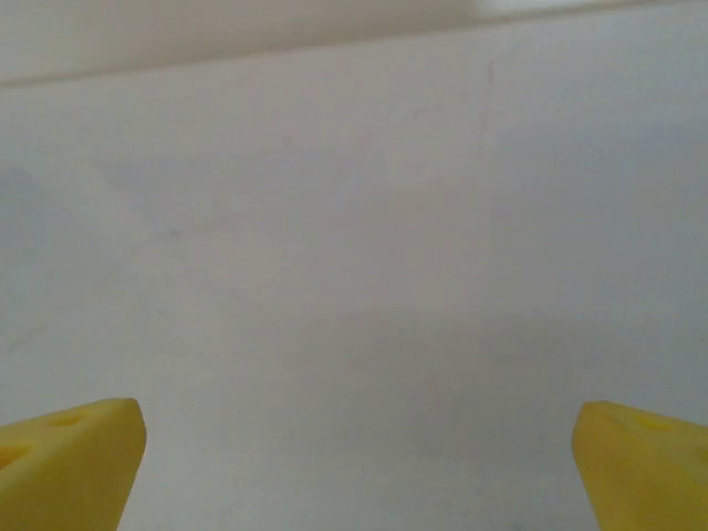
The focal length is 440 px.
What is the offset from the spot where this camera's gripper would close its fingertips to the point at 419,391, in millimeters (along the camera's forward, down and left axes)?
(97, 21, -28)

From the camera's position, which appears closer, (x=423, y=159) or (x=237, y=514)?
(x=237, y=514)

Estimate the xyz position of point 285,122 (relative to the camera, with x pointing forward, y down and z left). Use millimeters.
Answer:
(341, -113, 52)

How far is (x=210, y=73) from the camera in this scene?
1.385 ft

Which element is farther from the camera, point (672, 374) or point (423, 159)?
point (423, 159)

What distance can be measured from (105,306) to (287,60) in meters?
0.277

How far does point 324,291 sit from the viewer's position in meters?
0.233

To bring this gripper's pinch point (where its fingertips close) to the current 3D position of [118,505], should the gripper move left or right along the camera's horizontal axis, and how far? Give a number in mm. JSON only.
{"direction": "left", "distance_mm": 48}

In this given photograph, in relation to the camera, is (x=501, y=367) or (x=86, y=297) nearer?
(x=501, y=367)

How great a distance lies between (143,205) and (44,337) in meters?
0.109

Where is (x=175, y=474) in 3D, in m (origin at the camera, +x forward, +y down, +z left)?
(0.189, 0.092, 0.078)

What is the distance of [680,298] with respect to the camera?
192 millimetres

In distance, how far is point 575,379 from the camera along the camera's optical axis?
0.180 m

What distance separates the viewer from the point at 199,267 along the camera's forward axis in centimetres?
26.3

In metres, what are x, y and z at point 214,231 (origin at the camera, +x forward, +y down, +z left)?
(0.280, -0.022, 0.089)

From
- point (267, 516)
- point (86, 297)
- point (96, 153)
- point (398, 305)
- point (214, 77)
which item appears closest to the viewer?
point (267, 516)

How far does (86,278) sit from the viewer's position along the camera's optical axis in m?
0.277

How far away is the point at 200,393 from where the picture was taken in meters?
0.211

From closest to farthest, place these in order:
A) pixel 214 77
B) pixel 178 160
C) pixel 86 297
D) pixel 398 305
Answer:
pixel 398 305 < pixel 86 297 < pixel 178 160 < pixel 214 77

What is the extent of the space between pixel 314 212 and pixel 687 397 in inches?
8.02

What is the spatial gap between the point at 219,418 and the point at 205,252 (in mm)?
109

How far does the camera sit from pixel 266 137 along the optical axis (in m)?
0.333

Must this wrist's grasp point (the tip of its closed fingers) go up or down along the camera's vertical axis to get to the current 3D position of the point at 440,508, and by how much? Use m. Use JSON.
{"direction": "down", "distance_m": 0.057}

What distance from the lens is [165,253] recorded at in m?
0.276

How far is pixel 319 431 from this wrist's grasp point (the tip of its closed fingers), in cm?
10.3

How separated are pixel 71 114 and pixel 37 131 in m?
0.035

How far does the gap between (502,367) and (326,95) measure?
26.0cm
